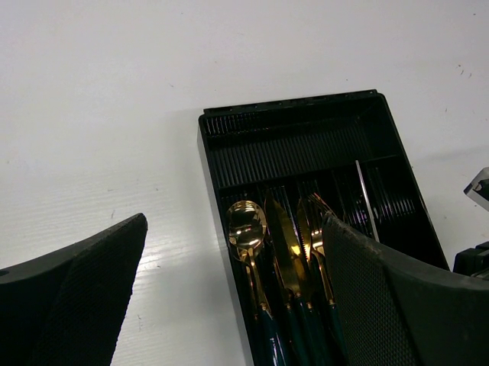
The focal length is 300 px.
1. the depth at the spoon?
Its depth is about 275 millimetres.
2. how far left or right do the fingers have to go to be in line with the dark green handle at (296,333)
About 55 millimetres to the right, I think.
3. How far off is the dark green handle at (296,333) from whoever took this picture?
Roughly 286 millimetres.
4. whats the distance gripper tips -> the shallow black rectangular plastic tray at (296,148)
roughly 225 millimetres
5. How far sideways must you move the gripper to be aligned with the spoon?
Something like 8 millimetres to the right.
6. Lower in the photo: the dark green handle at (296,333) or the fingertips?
The dark green handle at (296,333) is lower in the photo.
